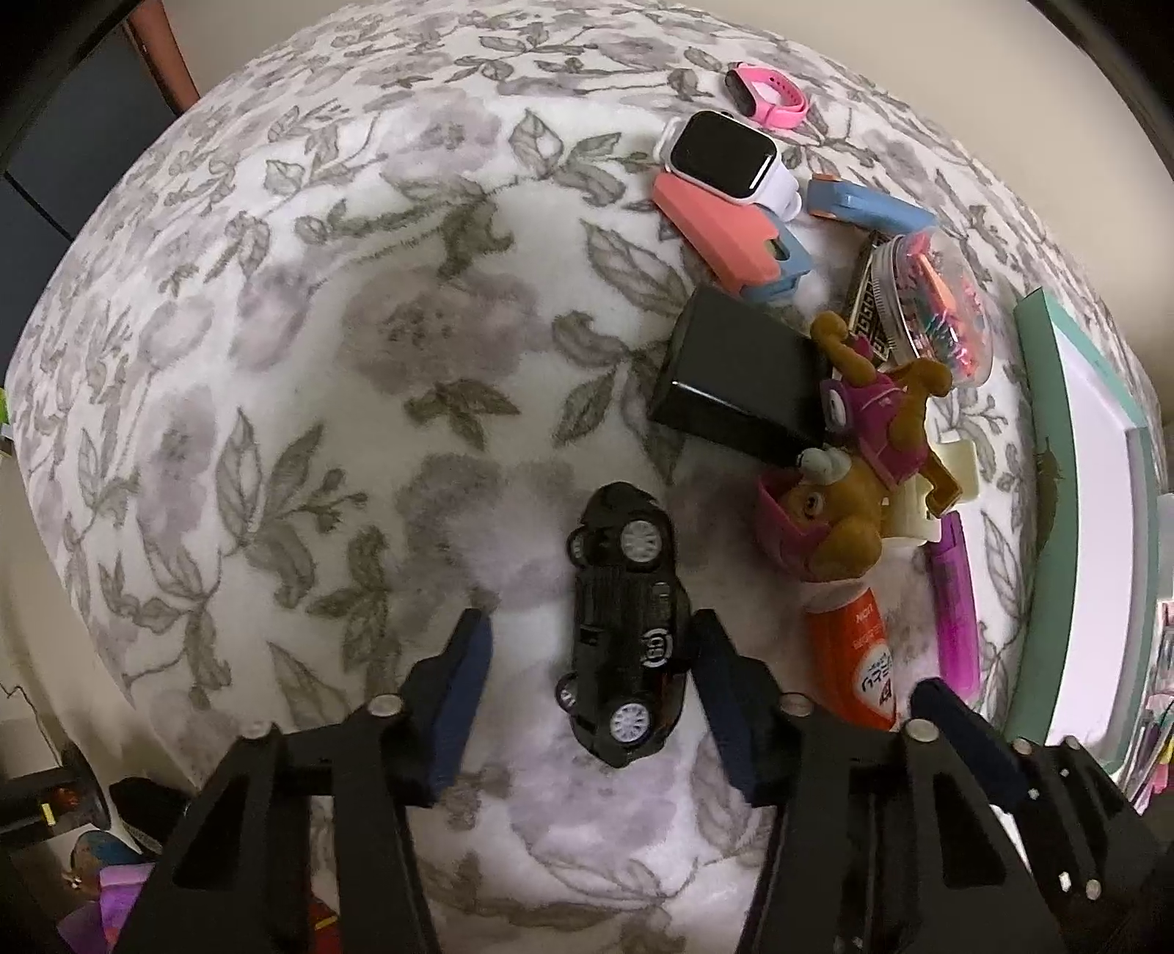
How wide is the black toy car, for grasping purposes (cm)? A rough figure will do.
3
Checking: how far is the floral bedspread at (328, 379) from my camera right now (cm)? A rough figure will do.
14
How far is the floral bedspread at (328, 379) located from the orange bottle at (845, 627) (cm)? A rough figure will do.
19
